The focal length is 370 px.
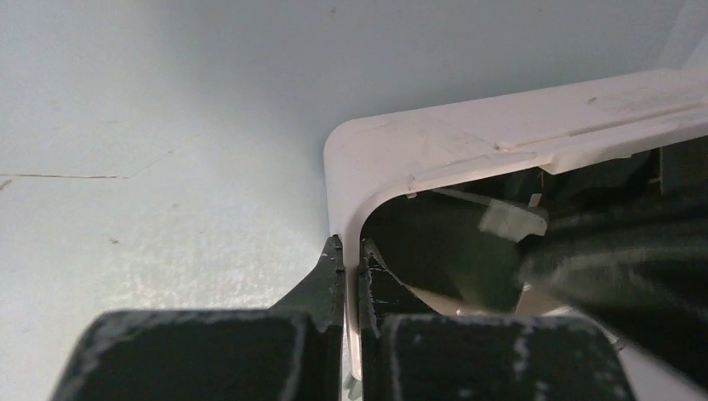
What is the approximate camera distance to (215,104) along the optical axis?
0.124 metres

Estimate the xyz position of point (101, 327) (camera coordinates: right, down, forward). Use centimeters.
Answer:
(-2.4, 1.2, 3.4)

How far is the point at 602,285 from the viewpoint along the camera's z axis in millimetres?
119

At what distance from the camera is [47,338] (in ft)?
0.456

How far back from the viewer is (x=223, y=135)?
5.13 inches

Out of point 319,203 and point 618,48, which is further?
point 618,48

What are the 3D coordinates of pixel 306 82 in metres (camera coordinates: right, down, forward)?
(-0.017, -0.043, 0.134)

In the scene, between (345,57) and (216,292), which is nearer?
(345,57)

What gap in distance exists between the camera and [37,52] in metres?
0.097

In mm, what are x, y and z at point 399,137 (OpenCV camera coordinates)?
(16, -23, 132)

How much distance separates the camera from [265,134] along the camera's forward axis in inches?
5.40

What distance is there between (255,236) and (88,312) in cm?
6.9

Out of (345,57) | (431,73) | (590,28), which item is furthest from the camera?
(590,28)

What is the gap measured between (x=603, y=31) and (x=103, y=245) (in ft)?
0.847

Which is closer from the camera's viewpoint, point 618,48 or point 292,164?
point 292,164

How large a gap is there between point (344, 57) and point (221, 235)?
0.086 m

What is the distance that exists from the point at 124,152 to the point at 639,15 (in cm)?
26.5

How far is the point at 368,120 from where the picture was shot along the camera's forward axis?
0.493 ft

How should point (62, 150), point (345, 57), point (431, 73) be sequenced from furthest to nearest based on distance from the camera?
point (431, 73) > point (345, 57) > point (62, 150)

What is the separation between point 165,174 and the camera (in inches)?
5.05

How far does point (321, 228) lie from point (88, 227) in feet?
0.294

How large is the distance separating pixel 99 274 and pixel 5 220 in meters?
0.033

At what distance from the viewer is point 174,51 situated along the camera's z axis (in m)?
0.111
